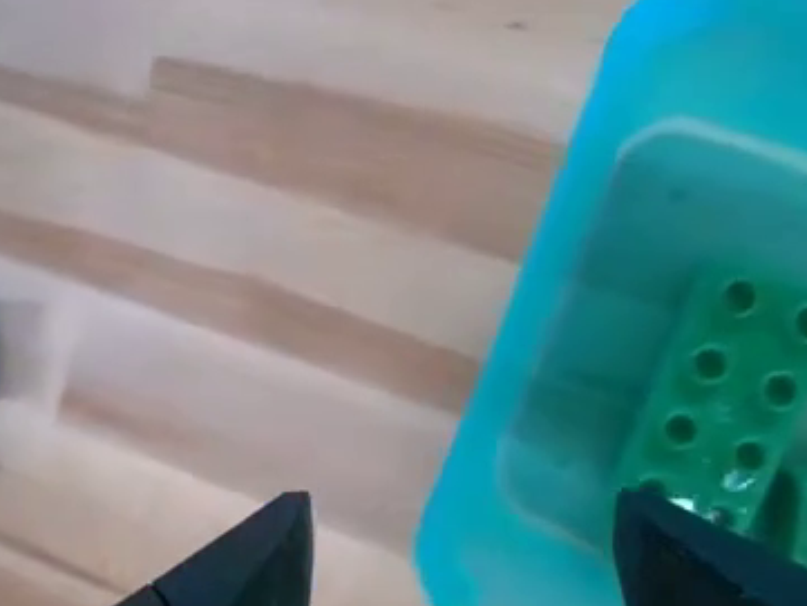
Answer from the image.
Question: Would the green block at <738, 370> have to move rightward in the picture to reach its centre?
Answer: No.

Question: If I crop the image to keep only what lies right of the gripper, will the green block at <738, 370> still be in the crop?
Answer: Yes.

